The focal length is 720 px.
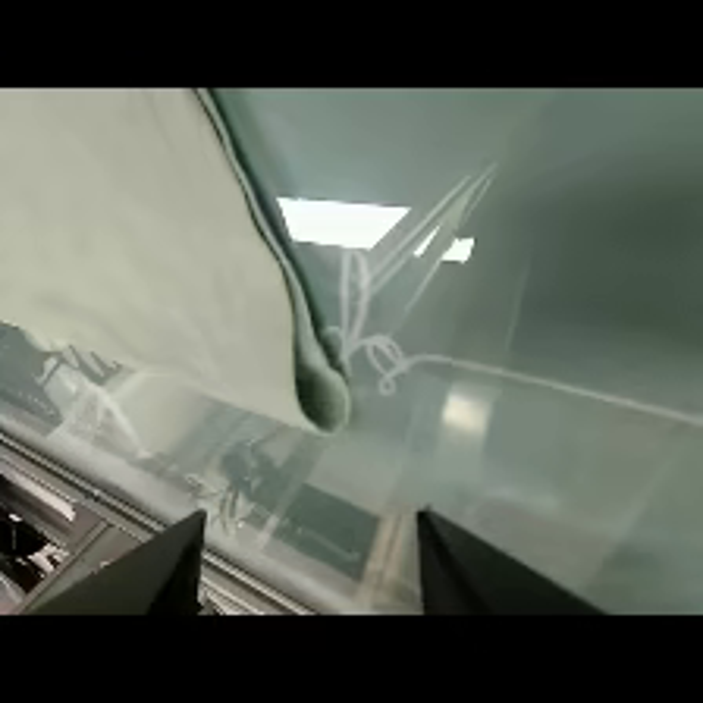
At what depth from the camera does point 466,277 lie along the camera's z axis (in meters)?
0.143

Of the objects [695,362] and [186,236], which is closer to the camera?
[695,362]

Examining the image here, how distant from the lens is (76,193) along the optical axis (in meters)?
0.217

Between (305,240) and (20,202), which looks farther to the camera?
(20,202)

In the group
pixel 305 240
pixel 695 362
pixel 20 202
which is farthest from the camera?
pixel 20 202

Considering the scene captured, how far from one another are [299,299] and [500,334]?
0.056 m

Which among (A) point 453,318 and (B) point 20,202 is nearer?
(A) point 453,318

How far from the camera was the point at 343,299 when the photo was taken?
0.574ft

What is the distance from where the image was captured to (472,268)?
140 millimetres

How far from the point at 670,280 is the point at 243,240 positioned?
99mm

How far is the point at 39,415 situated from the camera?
454 millimetres

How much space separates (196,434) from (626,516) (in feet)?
0.602

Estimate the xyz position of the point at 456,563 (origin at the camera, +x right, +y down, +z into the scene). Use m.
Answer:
(0.034, 0.038, 0.160)

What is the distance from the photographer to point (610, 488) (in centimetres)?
16.8

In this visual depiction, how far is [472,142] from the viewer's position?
0.396 ft

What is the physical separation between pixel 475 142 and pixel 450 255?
26 mm

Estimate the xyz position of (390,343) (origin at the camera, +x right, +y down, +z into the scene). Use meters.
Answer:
(0.021, -0.012, 0.177)

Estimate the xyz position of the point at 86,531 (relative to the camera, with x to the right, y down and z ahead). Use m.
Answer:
(-0.168, 0.108, 0.552)

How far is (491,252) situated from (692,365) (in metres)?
0.041

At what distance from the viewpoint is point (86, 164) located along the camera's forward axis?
0.202 meters

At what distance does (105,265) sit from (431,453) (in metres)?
0.124

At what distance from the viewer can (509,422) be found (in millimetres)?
171

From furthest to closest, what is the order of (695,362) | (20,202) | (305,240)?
(20,202)
(305,240)
(695,362)
